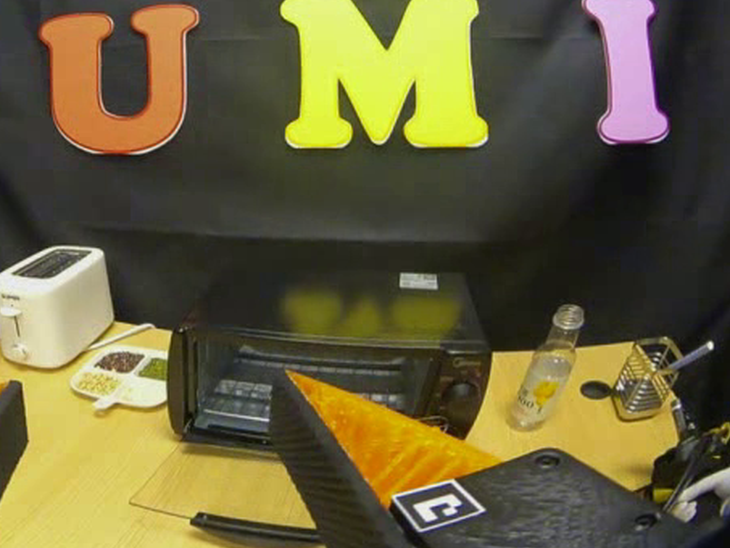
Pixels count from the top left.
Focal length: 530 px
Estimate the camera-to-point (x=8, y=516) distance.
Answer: 384 millimeters
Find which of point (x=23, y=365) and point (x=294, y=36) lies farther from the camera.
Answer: point (x=294, y=36)
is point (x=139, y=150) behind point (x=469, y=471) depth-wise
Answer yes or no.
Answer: yes
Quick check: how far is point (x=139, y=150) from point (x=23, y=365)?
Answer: 446 millimeters
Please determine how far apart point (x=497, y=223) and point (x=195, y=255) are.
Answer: 506 millimeters
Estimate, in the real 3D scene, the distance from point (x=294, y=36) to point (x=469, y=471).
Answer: 796 millimeters
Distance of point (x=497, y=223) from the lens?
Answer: 836 millimeters
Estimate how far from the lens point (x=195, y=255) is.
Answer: 831 millimeters
